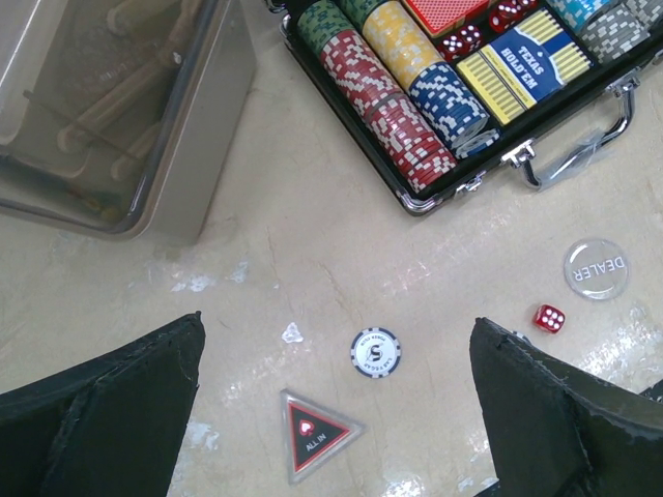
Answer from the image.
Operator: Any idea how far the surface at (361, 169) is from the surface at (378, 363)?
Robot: 0.164 metres.
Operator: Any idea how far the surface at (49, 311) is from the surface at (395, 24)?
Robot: 0.379 metres.
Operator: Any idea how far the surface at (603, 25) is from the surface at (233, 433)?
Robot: 0.439 metres.
